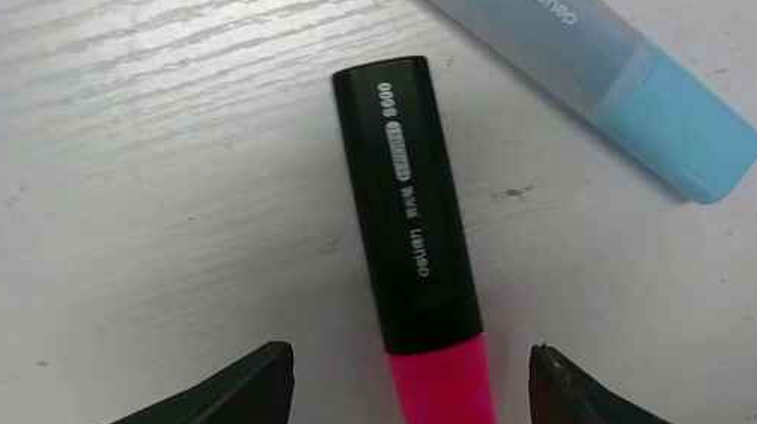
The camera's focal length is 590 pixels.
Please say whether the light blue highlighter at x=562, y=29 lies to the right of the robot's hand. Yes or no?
Yes.
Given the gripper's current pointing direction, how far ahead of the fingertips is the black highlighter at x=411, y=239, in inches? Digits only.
0.8
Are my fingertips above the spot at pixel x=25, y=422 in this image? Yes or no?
Yes.
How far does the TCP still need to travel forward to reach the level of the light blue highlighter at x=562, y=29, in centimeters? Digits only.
5.2
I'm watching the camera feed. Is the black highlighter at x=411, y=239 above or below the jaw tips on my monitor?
Above.
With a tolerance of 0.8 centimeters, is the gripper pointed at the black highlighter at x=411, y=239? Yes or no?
No.
